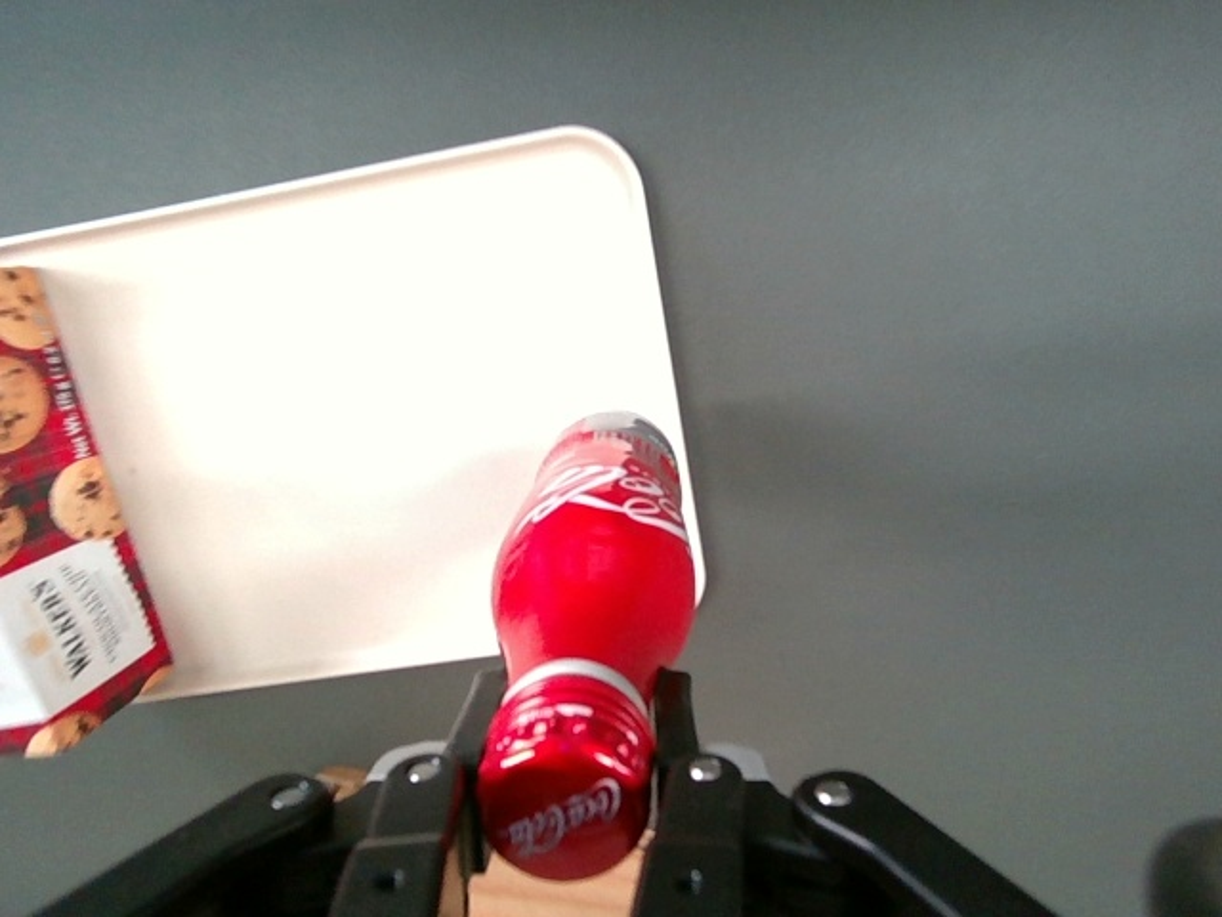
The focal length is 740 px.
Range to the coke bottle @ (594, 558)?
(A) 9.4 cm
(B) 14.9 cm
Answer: (B) 14.9 cm
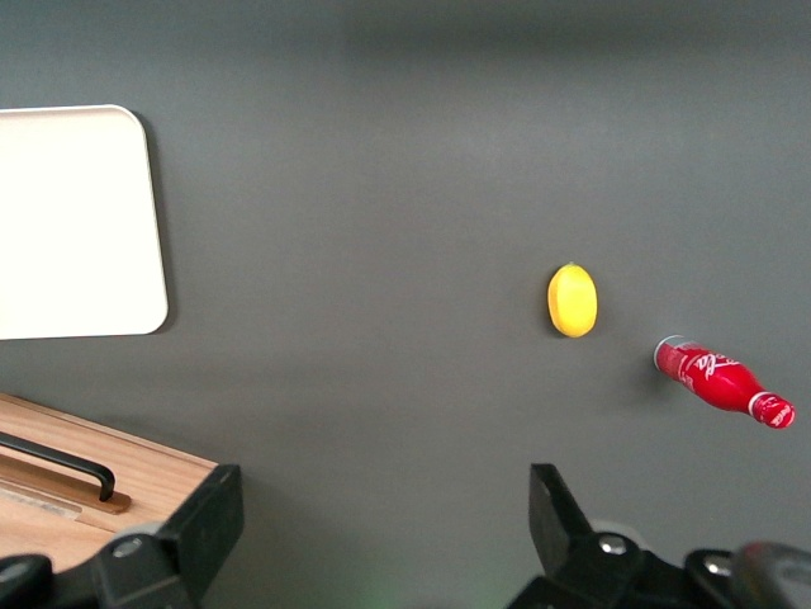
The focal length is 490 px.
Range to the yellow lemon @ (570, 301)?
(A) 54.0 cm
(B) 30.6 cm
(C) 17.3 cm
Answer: (A) 54.0 cm
